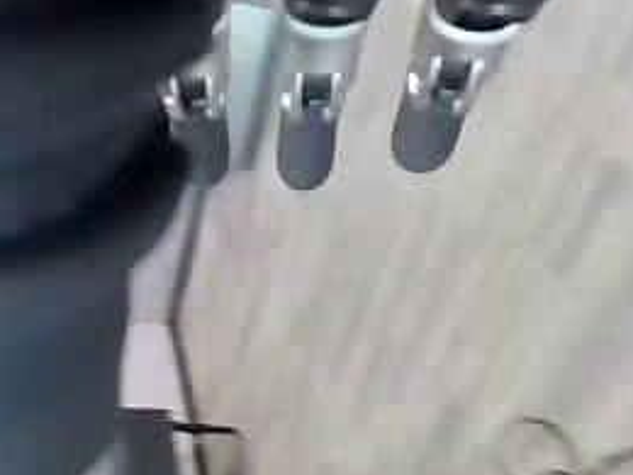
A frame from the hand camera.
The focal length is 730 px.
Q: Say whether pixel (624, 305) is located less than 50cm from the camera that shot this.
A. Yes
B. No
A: B
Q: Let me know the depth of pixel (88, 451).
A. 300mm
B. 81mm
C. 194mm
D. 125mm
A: D
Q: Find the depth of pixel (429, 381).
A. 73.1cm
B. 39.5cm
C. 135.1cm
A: C
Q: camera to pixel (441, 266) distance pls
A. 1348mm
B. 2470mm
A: A
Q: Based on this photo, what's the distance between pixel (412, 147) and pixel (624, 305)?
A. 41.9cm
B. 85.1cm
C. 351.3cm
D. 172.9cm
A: B
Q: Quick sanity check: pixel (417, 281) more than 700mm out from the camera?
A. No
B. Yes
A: B
